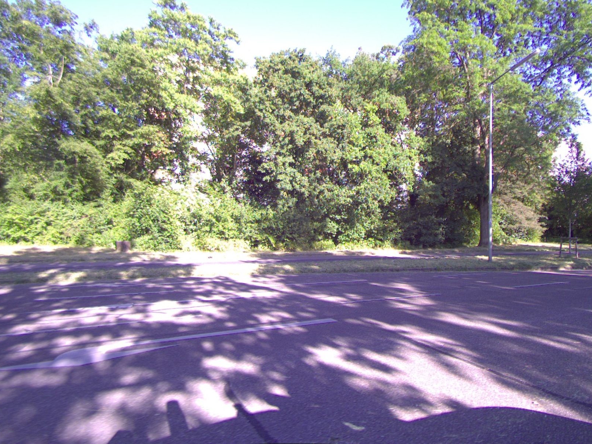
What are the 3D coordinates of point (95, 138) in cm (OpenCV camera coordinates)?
(-1284, -516, 2333)

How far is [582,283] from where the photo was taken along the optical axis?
10523 millimetres

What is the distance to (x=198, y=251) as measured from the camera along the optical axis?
686 inches

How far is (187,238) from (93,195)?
9449mm

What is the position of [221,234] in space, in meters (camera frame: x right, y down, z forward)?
(-4.26, 0.69, 20.90)

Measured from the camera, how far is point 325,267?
14.1 metres

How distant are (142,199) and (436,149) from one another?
1989 centimetres

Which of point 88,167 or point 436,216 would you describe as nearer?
point 88,167

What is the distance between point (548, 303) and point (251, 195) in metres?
23.0

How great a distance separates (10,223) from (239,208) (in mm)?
12343

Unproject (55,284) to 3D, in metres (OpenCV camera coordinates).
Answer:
(-6.25, 1.56, 9.43)

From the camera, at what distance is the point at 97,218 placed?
69.6ft

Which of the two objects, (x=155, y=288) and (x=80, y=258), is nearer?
(x=155, y=288)

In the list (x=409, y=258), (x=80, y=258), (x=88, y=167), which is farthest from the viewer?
(x=88, y=167)

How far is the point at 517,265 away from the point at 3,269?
2013cm

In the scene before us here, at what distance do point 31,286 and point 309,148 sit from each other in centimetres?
1478

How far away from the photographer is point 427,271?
13670mm

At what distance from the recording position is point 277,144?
67.2ft

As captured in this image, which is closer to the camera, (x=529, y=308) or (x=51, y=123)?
(x=529, y=308)

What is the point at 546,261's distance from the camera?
1807 cm

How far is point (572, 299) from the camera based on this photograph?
7.88 metres

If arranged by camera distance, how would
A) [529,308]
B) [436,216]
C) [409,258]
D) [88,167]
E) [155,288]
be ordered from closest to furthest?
1. [529,308]
2. [155,288]
3. [409,258]
4. [88,167]
5. [436,216]

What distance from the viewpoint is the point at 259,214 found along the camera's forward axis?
22.3 m
